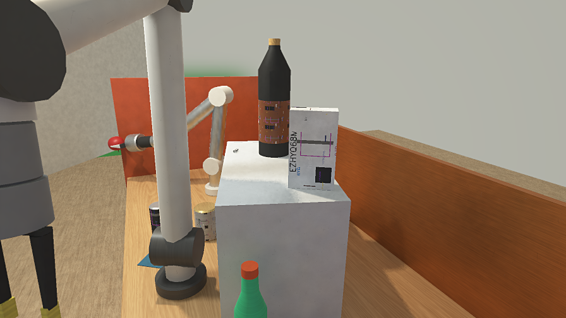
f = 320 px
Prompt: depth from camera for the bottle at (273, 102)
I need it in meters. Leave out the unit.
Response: 0.83

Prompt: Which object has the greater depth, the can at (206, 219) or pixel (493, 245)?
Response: can at (206, 219)

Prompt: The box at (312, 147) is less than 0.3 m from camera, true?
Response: No.

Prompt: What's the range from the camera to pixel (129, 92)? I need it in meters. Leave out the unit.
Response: 1.45

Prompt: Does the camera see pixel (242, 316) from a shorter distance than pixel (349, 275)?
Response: Yes.

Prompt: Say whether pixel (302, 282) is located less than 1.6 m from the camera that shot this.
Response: Yes.

